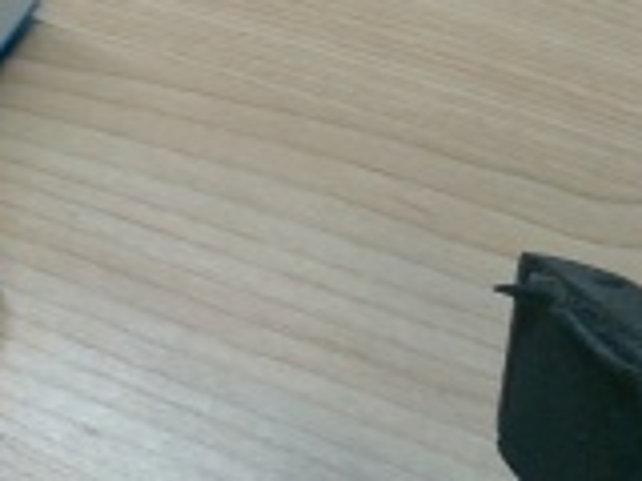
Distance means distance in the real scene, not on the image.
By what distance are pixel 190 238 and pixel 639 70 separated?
99 millimetres

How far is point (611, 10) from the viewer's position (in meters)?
0.20

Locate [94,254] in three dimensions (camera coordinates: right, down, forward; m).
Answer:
(-0.044, 0.003, 0.164)

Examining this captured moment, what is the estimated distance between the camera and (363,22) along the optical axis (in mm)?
199

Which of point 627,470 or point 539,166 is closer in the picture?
point 627,470

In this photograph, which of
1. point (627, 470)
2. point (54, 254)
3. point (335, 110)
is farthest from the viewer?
point (335, 110)

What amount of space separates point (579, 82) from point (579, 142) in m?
0.02

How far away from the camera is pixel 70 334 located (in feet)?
0.51

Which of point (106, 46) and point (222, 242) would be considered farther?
point (106, 46)

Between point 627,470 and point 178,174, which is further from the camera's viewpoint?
point 178,174

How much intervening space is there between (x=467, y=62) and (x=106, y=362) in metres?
0.10

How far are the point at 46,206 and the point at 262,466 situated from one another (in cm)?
6.9

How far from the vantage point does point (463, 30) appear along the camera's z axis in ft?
0.65

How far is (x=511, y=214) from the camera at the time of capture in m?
0.17

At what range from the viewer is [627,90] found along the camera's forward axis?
0.619 ft

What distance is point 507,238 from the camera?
16.8 cm

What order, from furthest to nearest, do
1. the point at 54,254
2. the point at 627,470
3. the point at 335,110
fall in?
1. the point at 335,110
2. the point at 54,254
3. the point at 627,470

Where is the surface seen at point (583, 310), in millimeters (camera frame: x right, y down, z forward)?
(25, 7, 90)

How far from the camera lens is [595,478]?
0.09m

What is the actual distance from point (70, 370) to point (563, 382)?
9.1 centimetres

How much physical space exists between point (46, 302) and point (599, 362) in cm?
10.6

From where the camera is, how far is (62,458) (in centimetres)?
14.2

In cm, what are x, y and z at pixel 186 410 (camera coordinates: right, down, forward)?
(-2.3, 2.9, 14.8)
